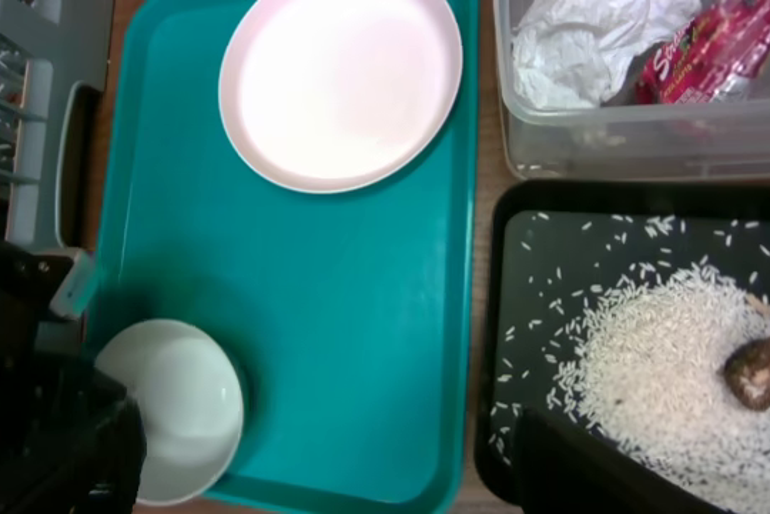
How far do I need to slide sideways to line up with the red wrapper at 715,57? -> 231mm right
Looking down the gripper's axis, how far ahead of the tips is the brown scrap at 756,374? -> 127mm
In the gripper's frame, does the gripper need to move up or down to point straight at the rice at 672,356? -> down
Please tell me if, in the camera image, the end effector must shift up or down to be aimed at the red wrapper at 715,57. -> up
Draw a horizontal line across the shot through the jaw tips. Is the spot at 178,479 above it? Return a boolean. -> false
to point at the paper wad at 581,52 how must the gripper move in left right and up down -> 150mm right, 68mm up
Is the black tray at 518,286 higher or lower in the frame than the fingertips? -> higher
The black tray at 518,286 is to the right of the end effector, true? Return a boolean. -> true
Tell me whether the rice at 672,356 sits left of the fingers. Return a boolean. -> false
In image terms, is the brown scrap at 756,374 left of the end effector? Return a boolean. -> false
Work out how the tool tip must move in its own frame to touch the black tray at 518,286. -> 126mm right, 74mm down, 197mm forward
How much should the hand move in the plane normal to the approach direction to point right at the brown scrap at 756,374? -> 230mm right, 89mm down
